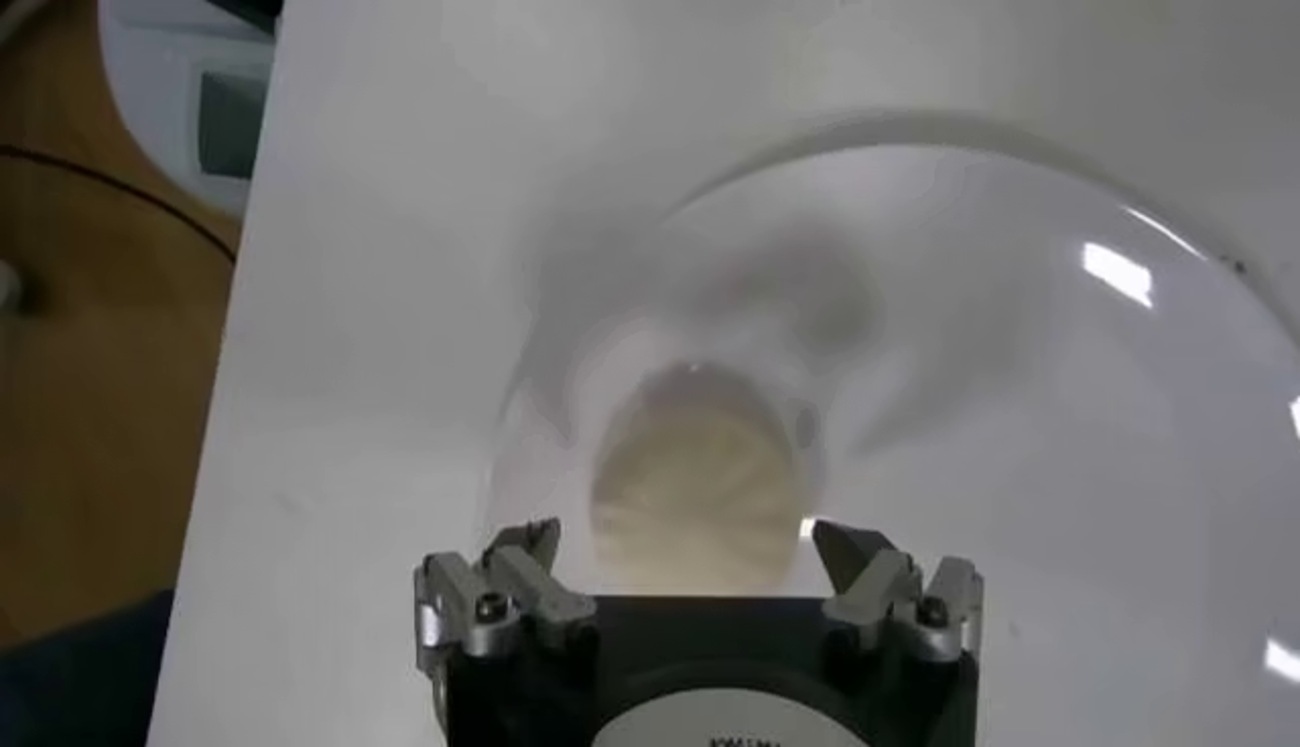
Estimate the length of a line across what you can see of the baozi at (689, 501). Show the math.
Real size ≈ 8.2 cm
Edges: (594, 501), (799, 501)
Size in pixels = 799 − 594 = 205 px
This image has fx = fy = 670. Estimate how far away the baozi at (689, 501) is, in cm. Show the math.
Depth = focal length × real size ÷ size in pixels = 670 × 8.2 ÷ 205 = 26.8 cm
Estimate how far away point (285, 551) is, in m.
0.294
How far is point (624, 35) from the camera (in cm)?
27.6
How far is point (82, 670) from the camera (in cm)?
74.0
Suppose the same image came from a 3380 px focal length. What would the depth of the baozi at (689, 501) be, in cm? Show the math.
Depth = focal length × real size ÷ size in pixels = 3380 × 8.2 ÷ 205 = 135.2 cm
